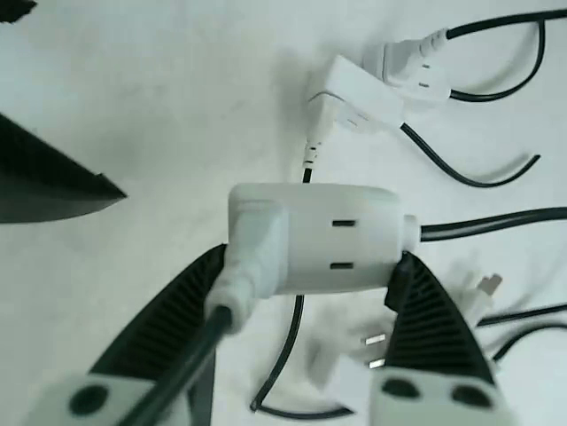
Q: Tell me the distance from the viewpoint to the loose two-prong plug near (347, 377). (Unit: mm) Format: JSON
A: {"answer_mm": 197}
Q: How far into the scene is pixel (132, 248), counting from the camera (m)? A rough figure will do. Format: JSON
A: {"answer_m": 0.19}
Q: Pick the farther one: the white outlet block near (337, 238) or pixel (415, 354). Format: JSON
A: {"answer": "white outlet block near (337, 238)"}
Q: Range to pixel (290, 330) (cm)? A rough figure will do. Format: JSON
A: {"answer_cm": 21}
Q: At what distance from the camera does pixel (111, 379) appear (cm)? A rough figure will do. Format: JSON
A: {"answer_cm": 8}
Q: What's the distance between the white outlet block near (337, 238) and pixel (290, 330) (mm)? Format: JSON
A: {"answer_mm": 97}
